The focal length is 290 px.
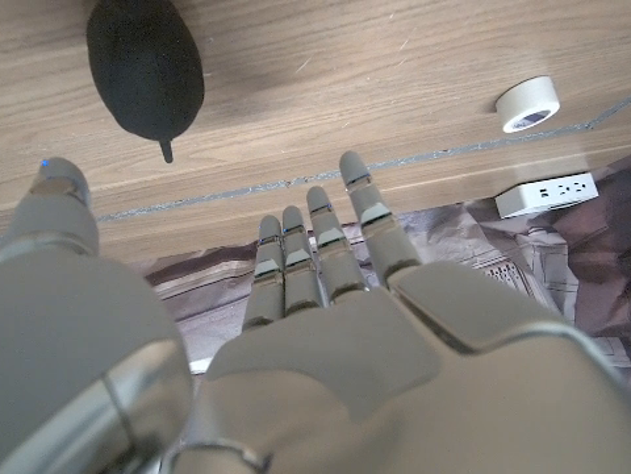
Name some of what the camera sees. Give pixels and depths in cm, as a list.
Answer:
- white power strip [543, 194]: 60.7 cm
- wooden table [393, 79]: 23.5 cm
- tape roll [527, 104]: 27.8 cm
- air blower [145, 73]: 12.3 cm

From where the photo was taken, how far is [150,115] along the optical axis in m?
0.14

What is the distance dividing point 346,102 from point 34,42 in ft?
0.66

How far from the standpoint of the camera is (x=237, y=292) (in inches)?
22.67

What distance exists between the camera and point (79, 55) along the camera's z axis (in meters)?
0.15

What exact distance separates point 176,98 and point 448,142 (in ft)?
1.05

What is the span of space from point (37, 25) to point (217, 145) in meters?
0.14

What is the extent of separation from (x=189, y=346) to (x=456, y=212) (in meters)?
0.60

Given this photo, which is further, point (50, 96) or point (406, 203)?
point (406, 203)

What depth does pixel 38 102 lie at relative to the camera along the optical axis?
0.562 ft

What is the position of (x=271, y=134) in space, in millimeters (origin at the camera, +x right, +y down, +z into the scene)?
(-41, -85, 267)

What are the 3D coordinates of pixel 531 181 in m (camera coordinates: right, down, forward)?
(0.400, -0.096, 0.607)

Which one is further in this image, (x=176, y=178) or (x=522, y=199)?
(x=522, y=199)

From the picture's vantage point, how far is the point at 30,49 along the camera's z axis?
0.462ft

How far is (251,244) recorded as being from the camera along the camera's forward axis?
2.069ft

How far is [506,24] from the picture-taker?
21.2cm

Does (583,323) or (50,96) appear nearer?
(50,96)

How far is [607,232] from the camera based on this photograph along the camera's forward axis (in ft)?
2.24
